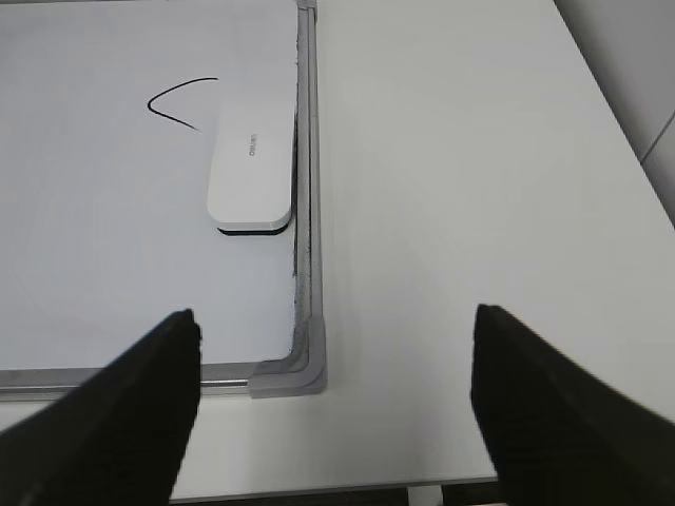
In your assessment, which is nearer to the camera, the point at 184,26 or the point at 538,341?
the point at 538,341

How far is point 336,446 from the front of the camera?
1.009 ft

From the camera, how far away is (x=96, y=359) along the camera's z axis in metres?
0.333

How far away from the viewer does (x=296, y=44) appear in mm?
523

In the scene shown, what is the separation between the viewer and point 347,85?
496mm

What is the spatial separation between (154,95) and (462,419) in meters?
0.381

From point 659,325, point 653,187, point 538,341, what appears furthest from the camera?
point 653,187

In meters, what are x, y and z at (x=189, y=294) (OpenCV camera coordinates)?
(-0.104, 0.042, 0.359)

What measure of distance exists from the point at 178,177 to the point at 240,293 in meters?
0.125

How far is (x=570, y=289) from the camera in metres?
0.366

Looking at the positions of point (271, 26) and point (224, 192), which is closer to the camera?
point (224, 192)

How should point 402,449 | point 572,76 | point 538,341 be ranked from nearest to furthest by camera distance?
point 538,341 → point 402,449 → point 572,76

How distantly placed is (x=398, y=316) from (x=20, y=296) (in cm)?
26.1

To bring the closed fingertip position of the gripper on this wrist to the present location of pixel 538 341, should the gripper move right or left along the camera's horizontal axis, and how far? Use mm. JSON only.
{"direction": "right", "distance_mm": 39}

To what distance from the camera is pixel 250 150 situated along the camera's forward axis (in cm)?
40.1

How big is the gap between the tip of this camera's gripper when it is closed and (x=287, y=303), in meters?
0.235

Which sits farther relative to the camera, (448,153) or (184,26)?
(184,26)

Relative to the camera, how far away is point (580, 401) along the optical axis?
0.259 ft

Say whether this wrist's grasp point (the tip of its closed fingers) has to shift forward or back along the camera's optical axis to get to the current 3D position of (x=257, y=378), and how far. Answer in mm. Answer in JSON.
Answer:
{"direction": "forward", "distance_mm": 195}

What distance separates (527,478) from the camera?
0.090m

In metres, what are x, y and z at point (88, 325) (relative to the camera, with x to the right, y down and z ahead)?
(-0.168, 0.061, 0.347)

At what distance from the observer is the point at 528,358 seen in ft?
0.300

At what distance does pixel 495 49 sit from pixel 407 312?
31.3cm

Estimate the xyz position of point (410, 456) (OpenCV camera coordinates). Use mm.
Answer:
(41, 130, 303)

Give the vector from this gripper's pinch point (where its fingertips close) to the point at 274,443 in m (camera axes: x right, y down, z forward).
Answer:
(-0.038, 0.099, 0.188)

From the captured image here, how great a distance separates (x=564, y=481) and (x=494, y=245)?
32.4 cm

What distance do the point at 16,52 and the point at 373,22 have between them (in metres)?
0.364
